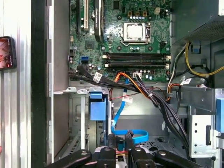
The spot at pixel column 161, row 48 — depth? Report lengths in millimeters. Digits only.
336
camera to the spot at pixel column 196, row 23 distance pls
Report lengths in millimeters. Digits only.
247
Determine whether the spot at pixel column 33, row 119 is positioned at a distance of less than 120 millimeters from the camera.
no
